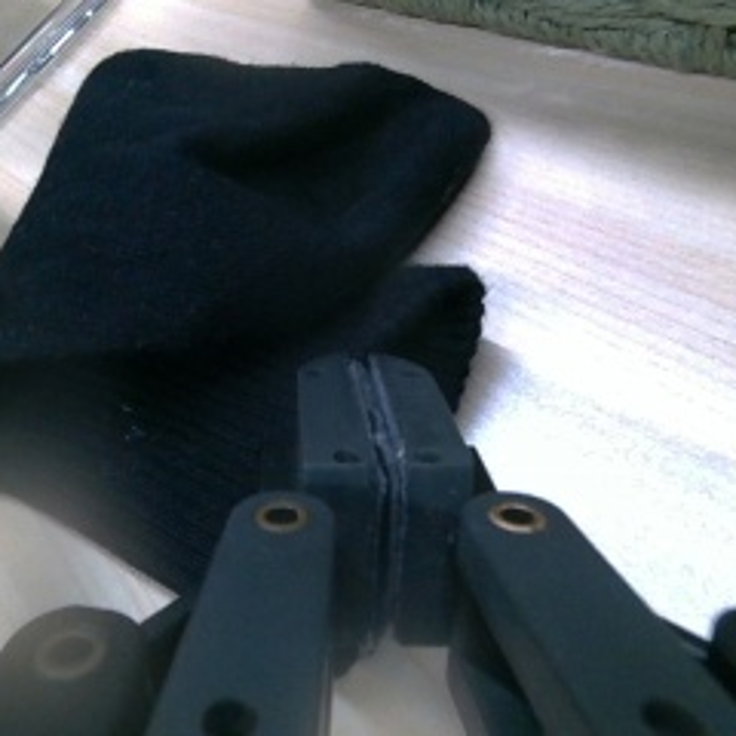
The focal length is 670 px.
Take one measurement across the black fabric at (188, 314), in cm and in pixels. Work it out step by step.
Physical size ~ 13.5 cm
Opposite edges: (0, 489), (432, 89)
Apparent size = sqrt((432 - 0)**2 + (489 - 89)**2) = 589 px
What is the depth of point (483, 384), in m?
0.118
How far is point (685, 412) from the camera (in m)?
0.104
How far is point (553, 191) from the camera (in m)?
0.132
